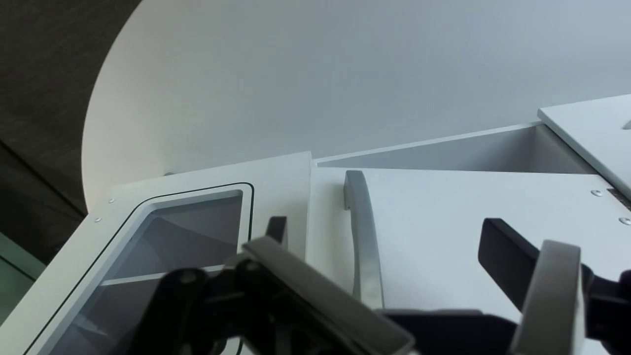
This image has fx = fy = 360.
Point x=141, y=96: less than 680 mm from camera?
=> yep
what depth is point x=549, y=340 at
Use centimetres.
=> approx. 7.4 cm
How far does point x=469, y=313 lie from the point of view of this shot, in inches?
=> approx. 3.8 in
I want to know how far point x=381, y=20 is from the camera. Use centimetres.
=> approx. 39.4 cm
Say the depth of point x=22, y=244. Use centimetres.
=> approx. 167.7 cm
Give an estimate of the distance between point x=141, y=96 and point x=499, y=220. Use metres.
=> approx. 0.434 m
